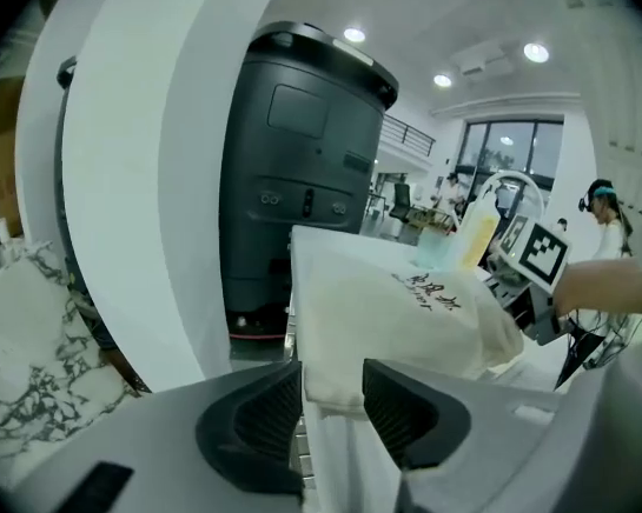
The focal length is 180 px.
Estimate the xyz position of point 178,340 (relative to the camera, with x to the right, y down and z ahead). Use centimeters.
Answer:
(-26.7, 14.9, 26.3)

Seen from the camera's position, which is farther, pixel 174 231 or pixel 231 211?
pixel 231 211

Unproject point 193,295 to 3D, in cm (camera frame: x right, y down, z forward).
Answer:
(-24.7, 7.2, 30.4)

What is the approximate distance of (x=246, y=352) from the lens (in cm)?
57.0

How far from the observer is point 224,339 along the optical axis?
1.673ft

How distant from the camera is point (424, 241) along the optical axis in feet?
1.362

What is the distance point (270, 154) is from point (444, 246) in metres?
0.522

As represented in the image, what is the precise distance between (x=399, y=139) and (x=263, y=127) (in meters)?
6.648

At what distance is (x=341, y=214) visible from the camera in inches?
23.91

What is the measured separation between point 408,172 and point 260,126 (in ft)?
21.940

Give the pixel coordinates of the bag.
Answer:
(395, 310)

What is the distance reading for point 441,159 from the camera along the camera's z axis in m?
5.037

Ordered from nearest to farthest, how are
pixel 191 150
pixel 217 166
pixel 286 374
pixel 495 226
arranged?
pixel 286 374 < pixel 191 150 < pixel 217 166 < pixel 495 226

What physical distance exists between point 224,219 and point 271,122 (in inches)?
11.18

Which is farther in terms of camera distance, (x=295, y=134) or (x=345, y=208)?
(x=345, y=208)

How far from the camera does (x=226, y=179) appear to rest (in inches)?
17.02

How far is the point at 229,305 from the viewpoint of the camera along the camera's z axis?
1.874ft

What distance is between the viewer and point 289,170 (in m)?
0.473
